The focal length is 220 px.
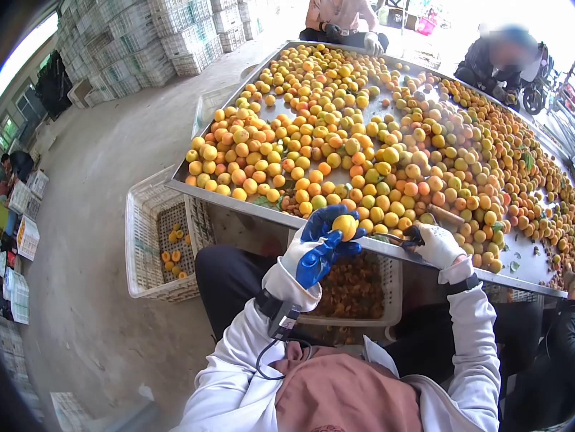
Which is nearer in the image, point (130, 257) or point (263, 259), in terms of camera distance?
point (263, 259)

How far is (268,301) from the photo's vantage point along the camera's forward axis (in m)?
0.352

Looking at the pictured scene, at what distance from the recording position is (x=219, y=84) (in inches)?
57.83

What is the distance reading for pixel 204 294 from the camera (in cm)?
42.5

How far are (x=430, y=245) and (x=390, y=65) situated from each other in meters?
0.965

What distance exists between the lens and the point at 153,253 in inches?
35.78

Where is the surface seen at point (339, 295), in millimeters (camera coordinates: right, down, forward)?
(176, 272, 704)

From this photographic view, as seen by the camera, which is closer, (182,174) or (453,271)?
(453,271)

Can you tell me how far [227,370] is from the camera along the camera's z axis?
11.86 inches

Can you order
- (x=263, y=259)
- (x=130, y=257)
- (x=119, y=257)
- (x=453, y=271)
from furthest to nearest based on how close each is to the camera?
(x=119, y=257), (x=130, y=257), (x=263, y=259), (x=453, y=271)

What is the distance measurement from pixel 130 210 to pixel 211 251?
662mm

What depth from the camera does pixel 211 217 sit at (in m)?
1.027

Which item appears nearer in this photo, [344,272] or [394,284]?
[394,284]

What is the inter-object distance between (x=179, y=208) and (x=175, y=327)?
0.599m

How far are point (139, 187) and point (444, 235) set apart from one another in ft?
3.793

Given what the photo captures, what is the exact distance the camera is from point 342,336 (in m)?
0.746

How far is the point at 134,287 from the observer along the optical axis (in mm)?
674

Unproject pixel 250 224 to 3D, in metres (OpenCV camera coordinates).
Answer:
(-0.168, 0.040, 0.984)

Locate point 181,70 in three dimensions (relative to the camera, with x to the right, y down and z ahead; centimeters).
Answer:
(-105.5, -137.7, 159.8)

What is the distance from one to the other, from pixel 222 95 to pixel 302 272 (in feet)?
3.708

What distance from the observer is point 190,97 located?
4.853ft

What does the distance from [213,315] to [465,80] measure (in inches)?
63.22

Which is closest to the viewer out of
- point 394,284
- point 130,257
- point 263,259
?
point 263,259
